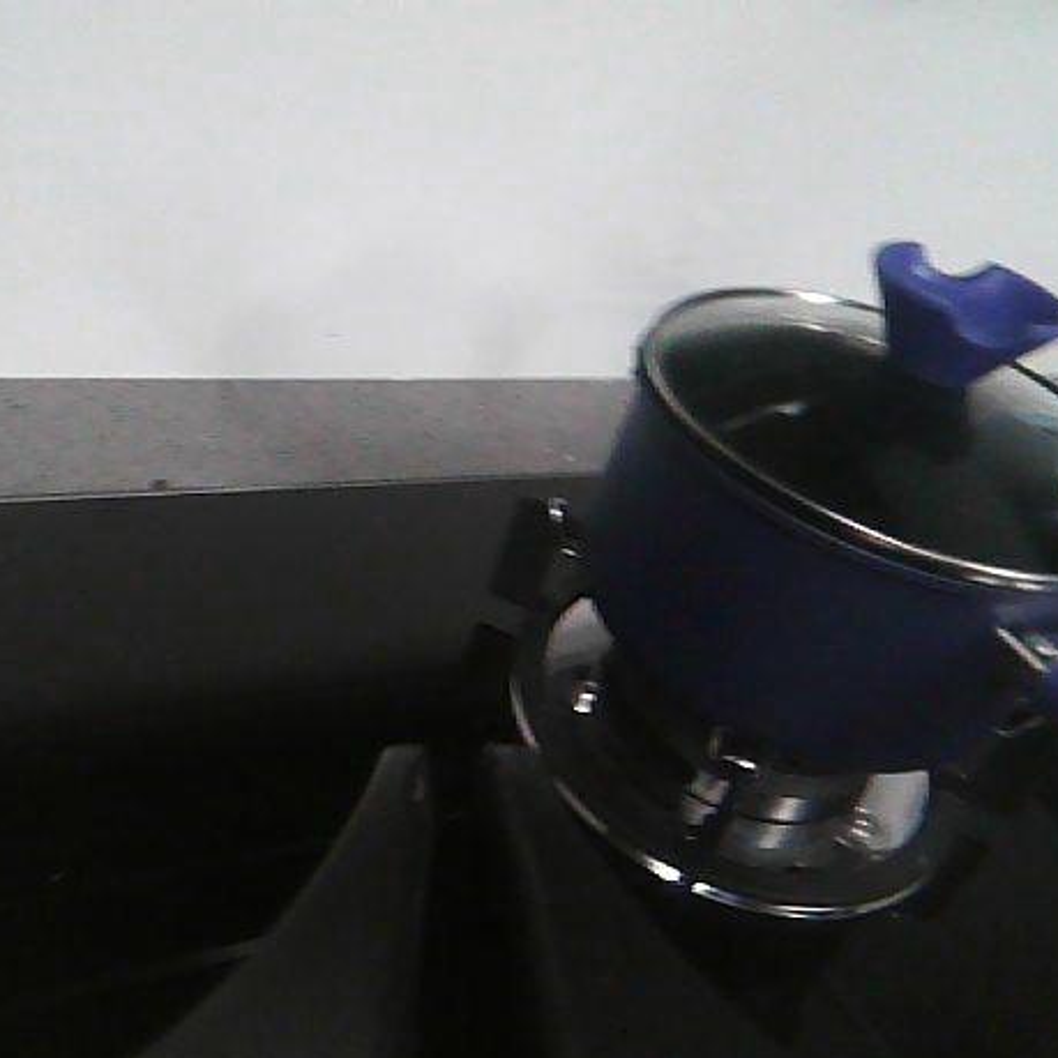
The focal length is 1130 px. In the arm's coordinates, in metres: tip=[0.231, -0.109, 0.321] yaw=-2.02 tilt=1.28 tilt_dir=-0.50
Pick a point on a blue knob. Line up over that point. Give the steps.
Blue knob: pixel (964, 310)
Where the gripper would land: below the picture
Error right in the picture ≈ 0.157 m
Error up in the picture ≈ 0.227 m
Picture right, in the arm's axes = (cos(yaw), sin(yaw)) = (cos(-2.02), sin(-2.02)) = (-0.434, -0.901)
Picture up, in the arm's axes = (-sin(yaw), cos(yaw)) = (0.901, -0.434)
Move = error right * picture right + error up * picture up = 0.157 * (-0.434, -0.901) + 0.227 * (0.901, -0.434) = (0.136, -0.240) m
Target = tip + move = (0.231, -0.109) + (0.136, -0.240) = (0.367, -0.349) m
Length of the move = sqrt(0.136^2 + (-0.240)^2) = 0.276 m
Lined up before the move (within 0.02 m)? 0.276 >= 0.02, so no
